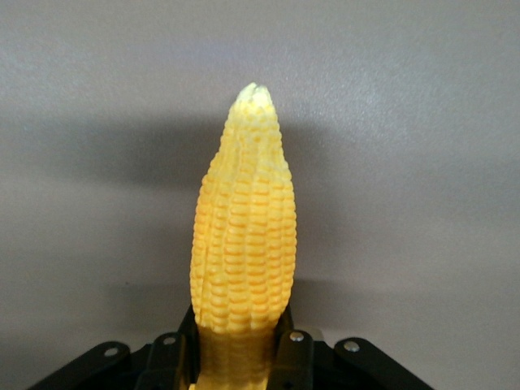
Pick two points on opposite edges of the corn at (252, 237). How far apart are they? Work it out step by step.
Actual size ≈ 4.1 cm
Edge pixels: (193, 234), (295, 240)
Size in the image = sqrt((295 - 193)^2 + (240 - 234)^2) = 102 px
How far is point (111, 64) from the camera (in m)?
0.14
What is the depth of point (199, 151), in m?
0.14
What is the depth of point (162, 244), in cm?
15.3
